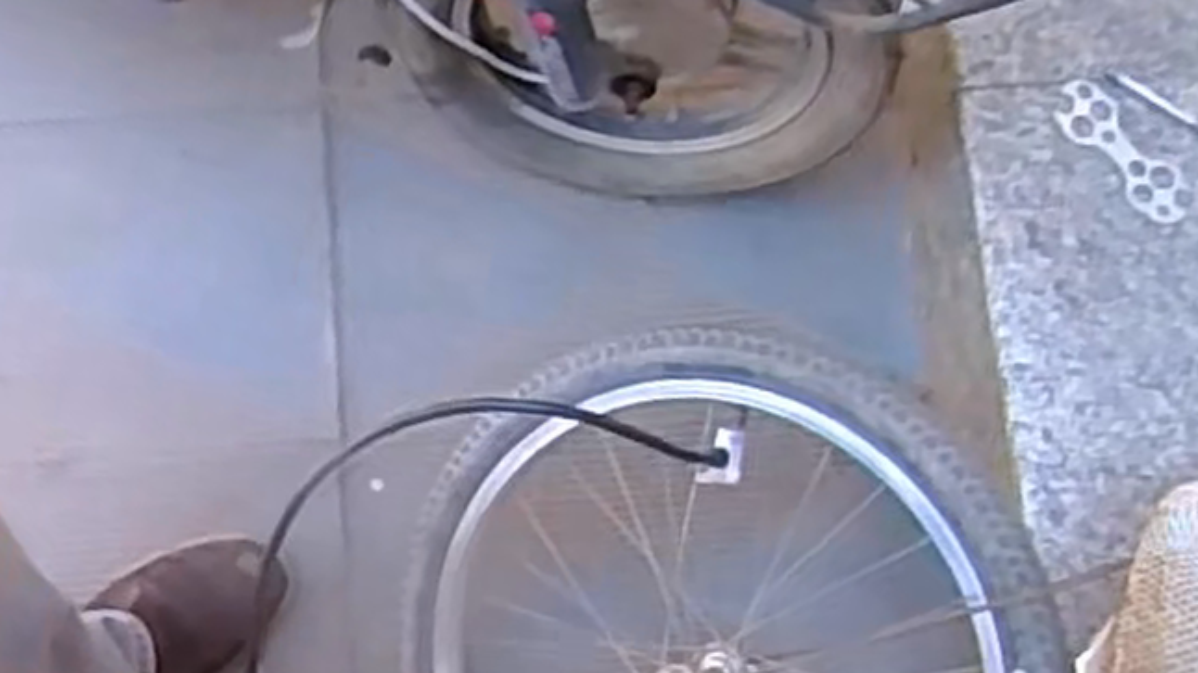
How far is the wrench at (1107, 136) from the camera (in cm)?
100.9
